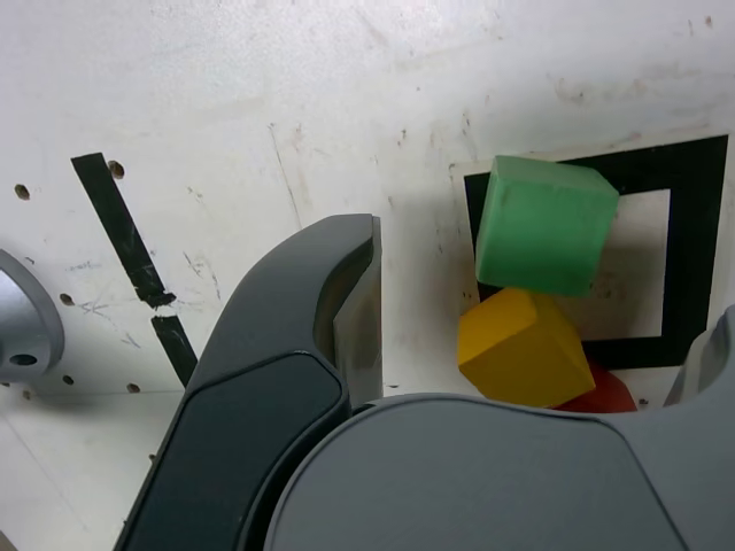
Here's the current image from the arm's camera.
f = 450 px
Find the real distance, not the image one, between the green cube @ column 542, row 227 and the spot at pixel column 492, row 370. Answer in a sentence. The 3D distance between the green cube @ column 542, row 227 and the spot at pixel column 492, row 370 comes to 6.3 centimetres.
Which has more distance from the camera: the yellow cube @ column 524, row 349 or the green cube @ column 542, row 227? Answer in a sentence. Out of the green cube @ column 542, row 227 and the yellow cube @ column 524, row 349, the one further from the camera is the yellow cube.
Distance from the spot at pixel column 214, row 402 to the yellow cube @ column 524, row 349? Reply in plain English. Straight-line distance, the yellow cube @ column 524, row 349 to the spot at pixel column 214, row 402: 13.6 centimetres.
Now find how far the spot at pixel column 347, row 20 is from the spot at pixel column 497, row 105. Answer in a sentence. The spot at pixel column 497, row 105 and the spot at pixel column 347, row 20 sit about 6.6 centimetres from each other.
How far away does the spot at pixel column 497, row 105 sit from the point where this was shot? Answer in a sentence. The depth of the spot at pixel column 497, row 105 is 17.2 centimetres.
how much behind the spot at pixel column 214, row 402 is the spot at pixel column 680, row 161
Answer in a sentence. The additional distance from the camera to the spot at pixel column 680, row 161, beyond the spot at pixel column 214, row 402, is 9.7 centimetres.
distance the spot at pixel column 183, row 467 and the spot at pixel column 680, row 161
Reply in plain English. Straight-line distance, the spot at pixel column 183, row 467 to the spot at pixel column 680, row 161: 19.2 centimetres.
